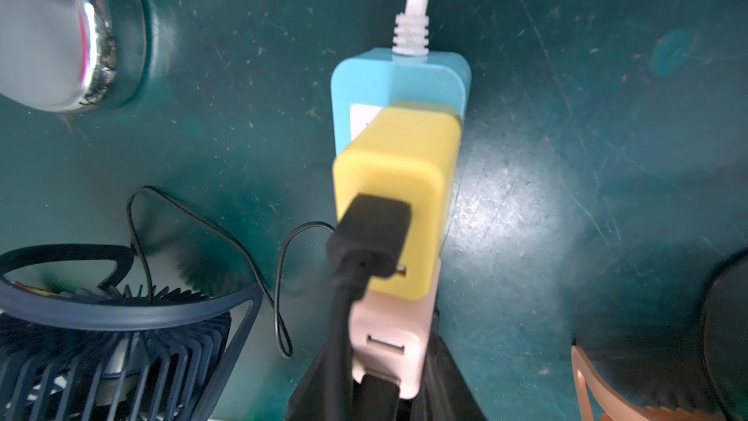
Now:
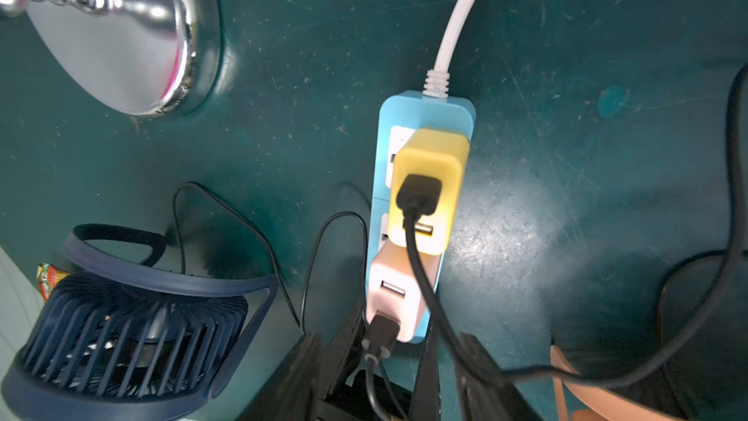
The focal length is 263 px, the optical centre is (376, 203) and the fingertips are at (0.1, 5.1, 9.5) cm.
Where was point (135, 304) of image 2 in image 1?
[88, 340]
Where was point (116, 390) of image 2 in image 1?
out of view
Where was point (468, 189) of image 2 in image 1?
[476, 179]
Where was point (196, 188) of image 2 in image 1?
[153, 193]
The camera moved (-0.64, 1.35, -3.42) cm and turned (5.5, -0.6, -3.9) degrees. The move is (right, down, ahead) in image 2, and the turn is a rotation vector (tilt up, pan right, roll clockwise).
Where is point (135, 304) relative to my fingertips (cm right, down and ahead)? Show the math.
Match in image 1: (88, 340)
Lens distortion: small
With the camera's turn undone = (88, 340) rotated by (-5.5, 0.6, 3.9) degrees = (69, 351)
Parallax in x = 69 - 135 = -66 px
Pixels from centre = 69 - 376 = -307 px
Depth = (focal length * move right - pixels from centre * move ahead) / parallax = (263 * (-0.64) - (-307) * (-3.42)) / (-66) = (-168.32 - 1049.94) / (-66) = -1218.26 / (-66) = 18.5 cm
Right of the camera: about -17.0 cm
Down from the camera: about 6.6 cm
Offset = (right, down, depth) - fingertips = (-17.0, 6.6, 18.5) - (0.1, 5.1, 9.5) = (-17.1, 1.5, 9.0) cm
Between the fingers? no
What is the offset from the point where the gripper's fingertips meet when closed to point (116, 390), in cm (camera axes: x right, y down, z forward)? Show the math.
Match in image 1: out of view, so can't triangulate
Depth by eye: about 16.6 cm
Right of the camera: about -16.5 cm
Down from the camera: about 11.1 cm
Offset = (right, down, depth) - fingertips = (-16.5, 11.1, 16.6) - (0.1, 5.1, 9.5) = (-16.6, 6.0, 7.1) cm
Between the fingers? no
